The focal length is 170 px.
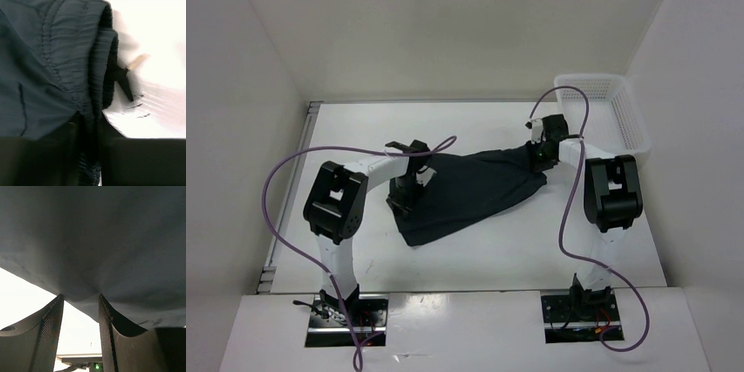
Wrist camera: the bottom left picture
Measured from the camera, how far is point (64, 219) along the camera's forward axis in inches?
3.58

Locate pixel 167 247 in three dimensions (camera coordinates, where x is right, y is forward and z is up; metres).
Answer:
(0.045, 0.102, 0.019)

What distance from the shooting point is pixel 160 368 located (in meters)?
0.03

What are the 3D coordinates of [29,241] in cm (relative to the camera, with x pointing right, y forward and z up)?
(-4.1, 10.6, 2.5)

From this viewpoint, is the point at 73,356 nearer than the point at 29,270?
No

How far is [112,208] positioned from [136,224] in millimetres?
16

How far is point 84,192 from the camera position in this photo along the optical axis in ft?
0.26

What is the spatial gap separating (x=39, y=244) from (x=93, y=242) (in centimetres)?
3.5

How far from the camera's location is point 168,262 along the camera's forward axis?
0.11 m

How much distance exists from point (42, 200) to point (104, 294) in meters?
0.09

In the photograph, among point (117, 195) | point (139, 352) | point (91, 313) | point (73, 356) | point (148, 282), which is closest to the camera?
point (139, 352)

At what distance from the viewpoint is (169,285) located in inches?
5.19

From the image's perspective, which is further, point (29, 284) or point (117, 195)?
point (29, 284)

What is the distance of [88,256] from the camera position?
4.43 inches

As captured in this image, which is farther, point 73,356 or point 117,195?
point 73,356

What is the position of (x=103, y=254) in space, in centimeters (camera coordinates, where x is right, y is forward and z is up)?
(0.7, 11.0, 1.6)

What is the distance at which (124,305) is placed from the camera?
16.0cm

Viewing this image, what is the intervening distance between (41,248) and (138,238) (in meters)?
0.06

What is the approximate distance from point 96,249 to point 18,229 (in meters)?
0.05

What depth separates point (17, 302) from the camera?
0.18 metres

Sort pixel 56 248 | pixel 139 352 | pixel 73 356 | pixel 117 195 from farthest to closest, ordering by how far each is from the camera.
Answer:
pixel 73 356 → pixel 56 248 → pixel 117 195 → pixel 139 352

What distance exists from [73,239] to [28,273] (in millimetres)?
55

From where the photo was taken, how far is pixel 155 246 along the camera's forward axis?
0.334ft
